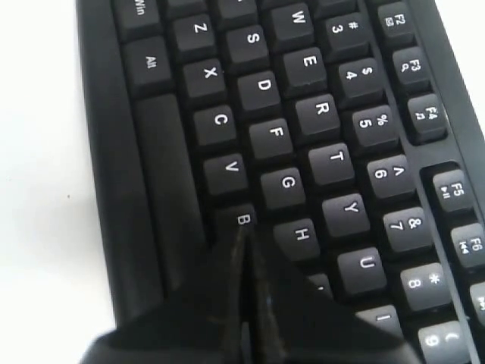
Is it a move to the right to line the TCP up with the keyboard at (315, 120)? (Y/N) Y
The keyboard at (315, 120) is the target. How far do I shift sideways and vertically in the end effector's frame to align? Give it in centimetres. right by 2.6 cm and up by 4.1 cm
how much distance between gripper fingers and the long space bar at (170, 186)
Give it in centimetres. 4.2 cm
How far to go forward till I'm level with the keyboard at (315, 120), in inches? 1.3 in
